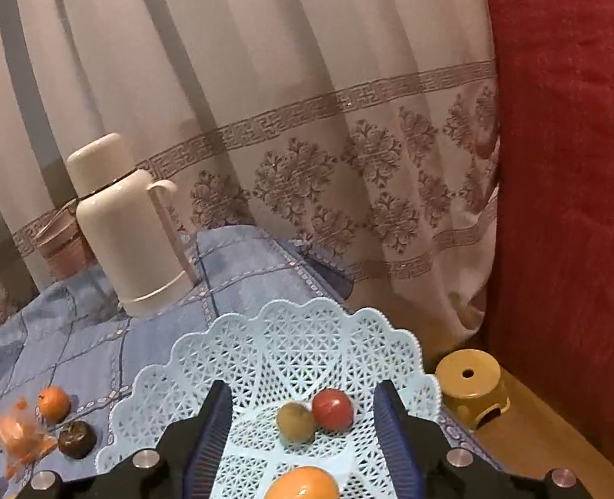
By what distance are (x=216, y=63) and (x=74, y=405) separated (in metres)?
0.601

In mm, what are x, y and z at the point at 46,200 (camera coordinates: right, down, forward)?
(-503, -113, 569)

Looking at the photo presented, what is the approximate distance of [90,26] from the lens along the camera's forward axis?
1.590 feet

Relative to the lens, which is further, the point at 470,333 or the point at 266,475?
the point at 470,333

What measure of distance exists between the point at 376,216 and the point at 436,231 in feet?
0.600

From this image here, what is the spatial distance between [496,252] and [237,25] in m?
0.907

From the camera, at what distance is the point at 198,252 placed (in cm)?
58.3

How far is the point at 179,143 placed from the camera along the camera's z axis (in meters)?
0.655

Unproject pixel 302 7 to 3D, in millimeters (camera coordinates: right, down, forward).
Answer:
(-6, -492, 612)

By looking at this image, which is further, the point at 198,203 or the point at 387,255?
the point at 387,255

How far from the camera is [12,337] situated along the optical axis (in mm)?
512

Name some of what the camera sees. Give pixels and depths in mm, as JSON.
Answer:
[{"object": "greenish fruit", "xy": [295, 423], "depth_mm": 213}, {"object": "red fruit", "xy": [333, 409], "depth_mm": 216}, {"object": "basket", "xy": [304, 332], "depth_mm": 278}, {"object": "yellow stool", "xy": [471, 385], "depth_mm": 885}]

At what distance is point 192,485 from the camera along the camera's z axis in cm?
6.7

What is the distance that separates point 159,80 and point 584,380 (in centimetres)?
120.2

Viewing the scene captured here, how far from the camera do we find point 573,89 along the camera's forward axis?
606 millimetres

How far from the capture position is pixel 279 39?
2.068ft

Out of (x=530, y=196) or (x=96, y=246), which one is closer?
(x=96, y=246)

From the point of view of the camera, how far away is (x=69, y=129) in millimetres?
524
